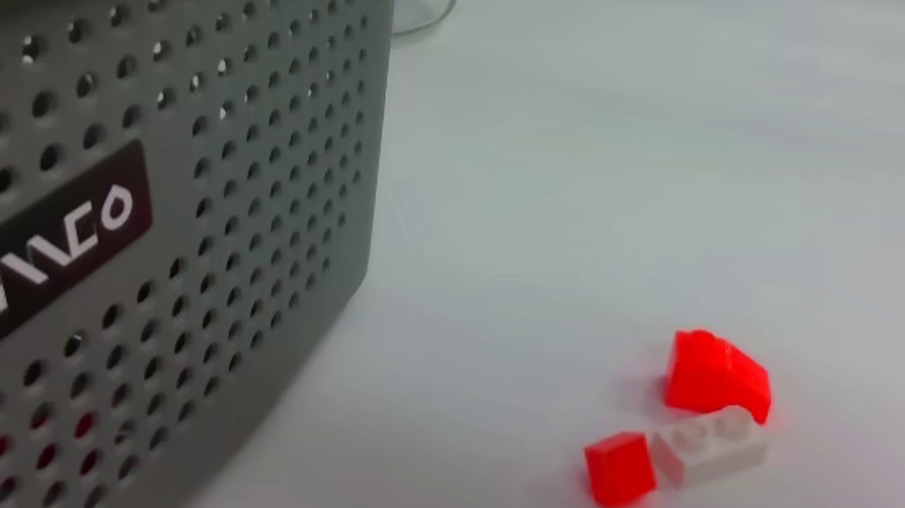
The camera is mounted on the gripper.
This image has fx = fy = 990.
<question>For a narrow frame that holds only half the photo, right or left, which half should go in so the whitish block located at (703, 448) is included?</question>
<answer>right</answer>
<question>If the wrist turned the camera toward the whitish block located at (703, 448), would it be turning left or right?</question>
<answer>right</answer>
<question>Suppose the planner flips the frame vertically. Which side, left or right, holds the red block located at (713, 374)?</question>
<answer>right</answer>
